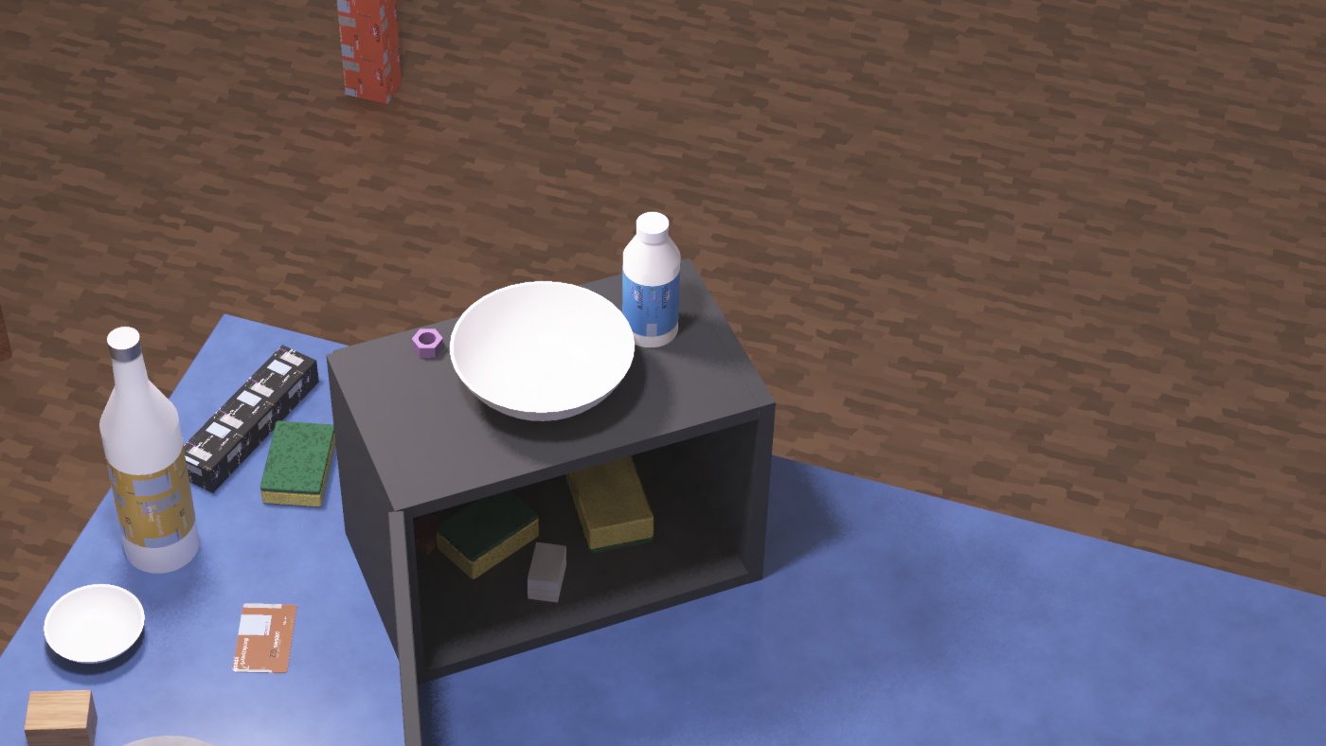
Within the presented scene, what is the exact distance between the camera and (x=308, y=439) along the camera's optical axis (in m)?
2.678

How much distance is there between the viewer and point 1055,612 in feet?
8.423

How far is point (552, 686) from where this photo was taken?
8.169 ft

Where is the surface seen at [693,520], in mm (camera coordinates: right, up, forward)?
(32, -152, 2622)

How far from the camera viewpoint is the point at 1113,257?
4.254m

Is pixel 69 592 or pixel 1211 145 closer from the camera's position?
pixel 69 592

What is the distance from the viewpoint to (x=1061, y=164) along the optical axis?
4.416m

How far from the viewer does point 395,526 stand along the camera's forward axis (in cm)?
228.5

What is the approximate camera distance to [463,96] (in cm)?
451.3

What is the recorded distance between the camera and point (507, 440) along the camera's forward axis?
2361 mm

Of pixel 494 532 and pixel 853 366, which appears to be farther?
pixel 853 366

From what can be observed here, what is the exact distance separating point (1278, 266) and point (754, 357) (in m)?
0.912

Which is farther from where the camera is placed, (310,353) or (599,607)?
(310,353)

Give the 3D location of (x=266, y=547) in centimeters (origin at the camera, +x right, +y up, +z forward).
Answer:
(-40.7, -18.0, 260.7)

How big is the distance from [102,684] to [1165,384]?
208.8cm

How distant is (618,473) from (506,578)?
16.2 cm

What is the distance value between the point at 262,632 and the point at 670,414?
482mm
